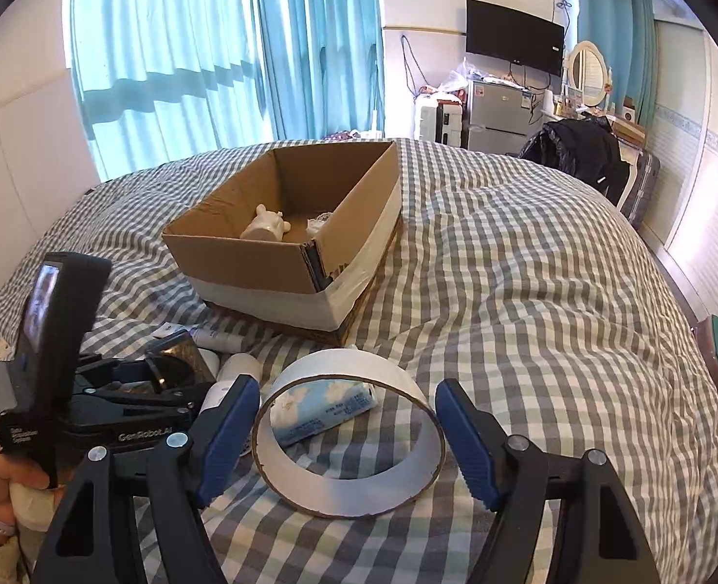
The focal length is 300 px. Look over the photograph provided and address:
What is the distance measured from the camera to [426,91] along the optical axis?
1603mm

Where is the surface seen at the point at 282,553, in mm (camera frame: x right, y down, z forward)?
(-33, 117, 94)

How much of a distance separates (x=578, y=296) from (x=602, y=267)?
70 mm

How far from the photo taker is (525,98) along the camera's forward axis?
1.347 metres

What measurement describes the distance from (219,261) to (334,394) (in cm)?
14.2

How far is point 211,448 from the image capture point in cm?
6.4

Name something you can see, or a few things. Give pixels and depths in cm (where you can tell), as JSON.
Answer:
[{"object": "small white figurine", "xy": [266, 226], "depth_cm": 34.5}, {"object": "wide white tape ring", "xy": [348, 432]}]

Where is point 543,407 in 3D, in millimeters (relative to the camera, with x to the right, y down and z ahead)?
(104, 63, 135)

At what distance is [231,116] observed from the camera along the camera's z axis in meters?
1.536

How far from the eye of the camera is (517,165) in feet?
1.782

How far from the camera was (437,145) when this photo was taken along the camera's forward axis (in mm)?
575

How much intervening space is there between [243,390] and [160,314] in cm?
29.1

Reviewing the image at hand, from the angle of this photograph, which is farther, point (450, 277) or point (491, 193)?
point (491, 193)

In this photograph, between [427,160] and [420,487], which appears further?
[427,160]

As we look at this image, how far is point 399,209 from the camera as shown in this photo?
1.226ft

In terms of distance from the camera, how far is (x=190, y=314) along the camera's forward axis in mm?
317

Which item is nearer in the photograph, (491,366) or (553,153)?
(491,366)

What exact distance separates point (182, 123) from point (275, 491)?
1606 mm
